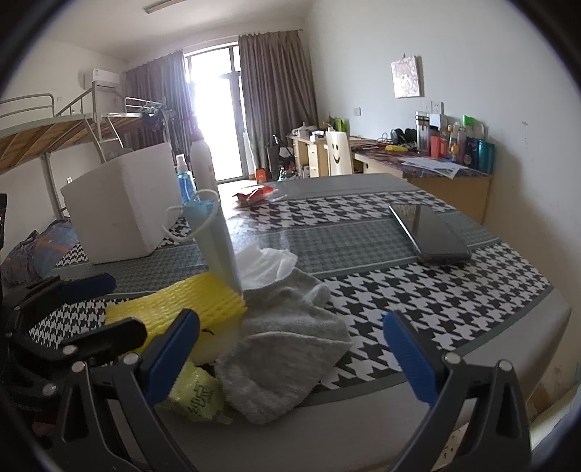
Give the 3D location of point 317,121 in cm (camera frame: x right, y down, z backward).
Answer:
(45.2, -217.3, -337.5)

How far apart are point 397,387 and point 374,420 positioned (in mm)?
28

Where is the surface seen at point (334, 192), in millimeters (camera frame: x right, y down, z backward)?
(94, -119, -463)

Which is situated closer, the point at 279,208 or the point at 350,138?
the point at 279,208

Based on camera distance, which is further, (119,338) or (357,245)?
(357,245)

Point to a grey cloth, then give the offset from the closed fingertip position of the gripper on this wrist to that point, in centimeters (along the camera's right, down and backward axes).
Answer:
[291,334], offset (-0.1, 2.0, -0.7)

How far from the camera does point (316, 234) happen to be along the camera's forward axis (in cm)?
30.9

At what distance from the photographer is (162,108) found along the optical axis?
238.1cm

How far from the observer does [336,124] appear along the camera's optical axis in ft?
8.17

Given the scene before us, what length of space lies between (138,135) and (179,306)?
14.493ft

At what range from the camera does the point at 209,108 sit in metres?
3.17

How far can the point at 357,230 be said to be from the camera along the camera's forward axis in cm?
30.6

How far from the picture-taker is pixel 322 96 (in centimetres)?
281.0

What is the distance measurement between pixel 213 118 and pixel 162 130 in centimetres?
97.0

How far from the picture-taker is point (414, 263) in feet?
0.75

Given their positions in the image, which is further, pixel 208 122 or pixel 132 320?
pixel 208 122

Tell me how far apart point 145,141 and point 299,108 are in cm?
282.8

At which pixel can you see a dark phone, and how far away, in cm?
(429,232), 25.5 cm

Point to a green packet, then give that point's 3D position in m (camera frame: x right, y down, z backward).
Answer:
[196,394], at (-0.052, 0.082, -0.096)

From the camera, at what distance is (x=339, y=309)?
0.19 m

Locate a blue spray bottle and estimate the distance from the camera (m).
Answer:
[185,182], 0.424 m
